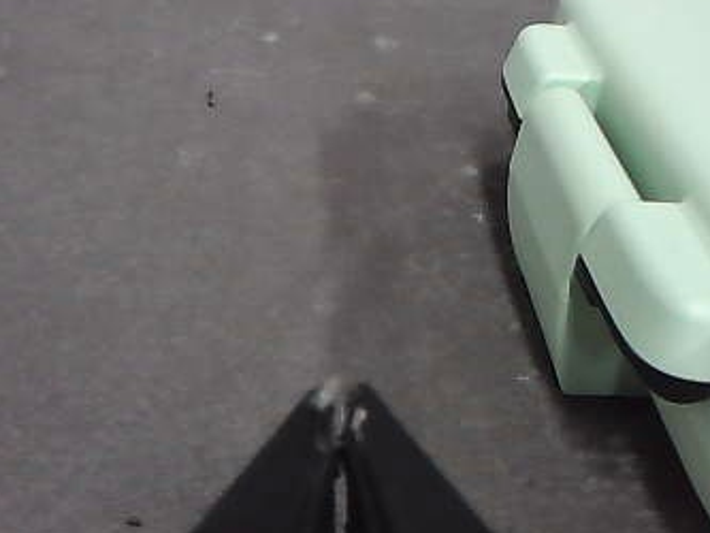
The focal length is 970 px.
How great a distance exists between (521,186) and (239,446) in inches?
5.21

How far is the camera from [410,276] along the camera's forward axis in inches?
14.07

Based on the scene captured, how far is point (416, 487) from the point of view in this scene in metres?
0.094

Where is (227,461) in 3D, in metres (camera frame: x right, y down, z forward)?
(-0.036, 0.055, 0.280)

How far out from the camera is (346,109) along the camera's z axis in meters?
0.463

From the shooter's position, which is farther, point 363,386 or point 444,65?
point 444,65

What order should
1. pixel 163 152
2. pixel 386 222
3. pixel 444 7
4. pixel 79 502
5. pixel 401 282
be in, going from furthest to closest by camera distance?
pixel 444 7, pixel 163 152, pixel 386 222, pixel 401 282, pixel 79 502

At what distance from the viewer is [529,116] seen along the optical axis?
33.0cm

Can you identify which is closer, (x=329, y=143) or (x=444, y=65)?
(x=329, y=143)

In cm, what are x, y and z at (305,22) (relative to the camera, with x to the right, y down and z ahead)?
(-2.8, -14.1, 54.8)

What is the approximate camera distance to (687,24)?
35.0cm

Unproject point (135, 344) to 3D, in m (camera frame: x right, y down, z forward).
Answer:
(-0.071, 0.025, 0.315)

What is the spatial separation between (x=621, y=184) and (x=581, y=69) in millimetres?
69

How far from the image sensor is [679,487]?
11.32 inches

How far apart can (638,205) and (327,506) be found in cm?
18.0

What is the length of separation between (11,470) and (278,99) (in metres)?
0.245

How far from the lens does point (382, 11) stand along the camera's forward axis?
1.873 ft

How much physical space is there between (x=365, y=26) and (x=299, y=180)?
179 mm

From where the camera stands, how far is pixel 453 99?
48.2cm

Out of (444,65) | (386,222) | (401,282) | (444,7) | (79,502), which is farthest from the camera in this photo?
(444,7)

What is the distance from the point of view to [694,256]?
24.0cm

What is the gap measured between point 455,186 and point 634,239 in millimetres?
169

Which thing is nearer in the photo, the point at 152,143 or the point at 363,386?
the point at 363,386
